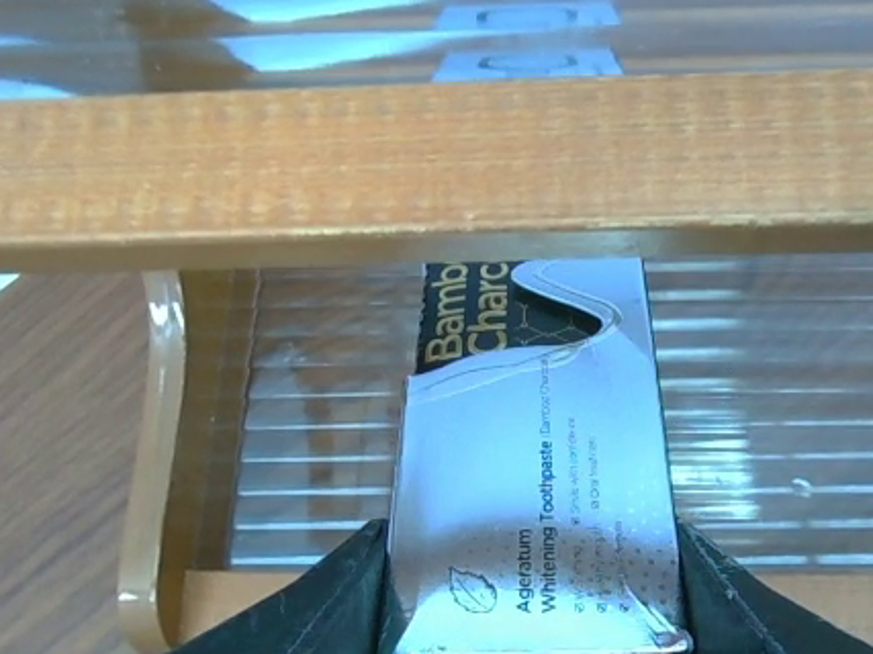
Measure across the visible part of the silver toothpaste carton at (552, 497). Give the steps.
Actual span: about 4.6 cm
Edge pixels: (395, 492), (671, 502)
Span in the image = sqrt((671 - 395)^2 + (502 - 492)^2) = 276 px
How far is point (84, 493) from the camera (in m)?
0.254
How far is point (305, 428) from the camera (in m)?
0.249
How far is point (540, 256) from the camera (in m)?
0.097
